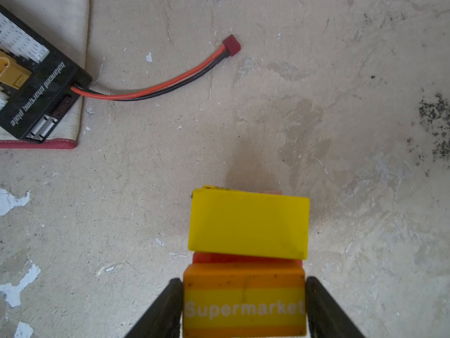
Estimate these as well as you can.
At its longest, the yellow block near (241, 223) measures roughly 5.7 cm.
